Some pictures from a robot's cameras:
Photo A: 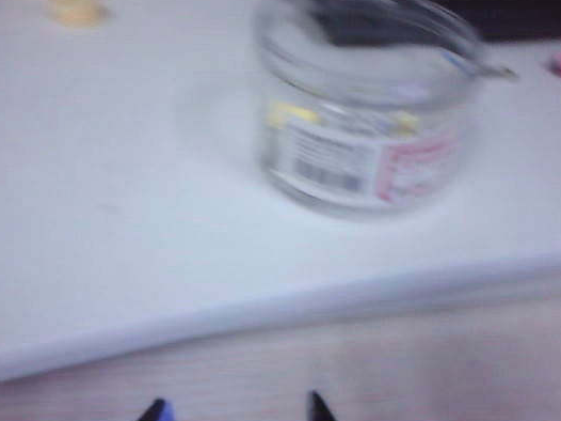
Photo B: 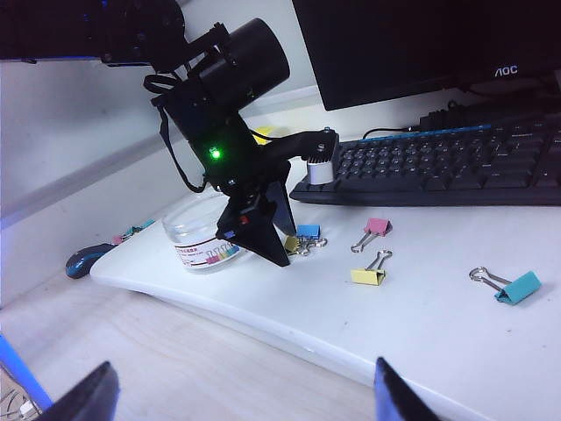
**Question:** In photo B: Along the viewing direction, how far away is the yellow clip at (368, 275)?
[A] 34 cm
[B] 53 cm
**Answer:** A

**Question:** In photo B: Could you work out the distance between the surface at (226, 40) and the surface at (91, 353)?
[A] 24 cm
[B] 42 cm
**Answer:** B

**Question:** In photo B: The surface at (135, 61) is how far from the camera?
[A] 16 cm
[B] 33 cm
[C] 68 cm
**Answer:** B

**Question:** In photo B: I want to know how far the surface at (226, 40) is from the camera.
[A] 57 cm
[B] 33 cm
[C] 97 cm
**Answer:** B

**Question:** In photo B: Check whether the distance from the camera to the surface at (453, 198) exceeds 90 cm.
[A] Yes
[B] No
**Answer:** B

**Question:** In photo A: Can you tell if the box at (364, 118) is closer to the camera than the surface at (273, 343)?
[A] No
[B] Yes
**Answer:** B

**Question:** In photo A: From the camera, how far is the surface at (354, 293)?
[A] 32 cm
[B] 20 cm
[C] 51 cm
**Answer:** B

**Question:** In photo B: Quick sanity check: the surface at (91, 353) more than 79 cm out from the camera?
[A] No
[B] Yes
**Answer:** A

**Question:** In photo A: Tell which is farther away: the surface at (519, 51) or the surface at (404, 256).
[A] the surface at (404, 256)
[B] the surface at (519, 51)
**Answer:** B

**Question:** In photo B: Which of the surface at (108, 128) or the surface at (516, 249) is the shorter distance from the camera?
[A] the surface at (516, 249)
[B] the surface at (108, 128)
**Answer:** A

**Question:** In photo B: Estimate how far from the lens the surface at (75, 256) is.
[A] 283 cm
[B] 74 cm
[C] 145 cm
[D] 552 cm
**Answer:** B

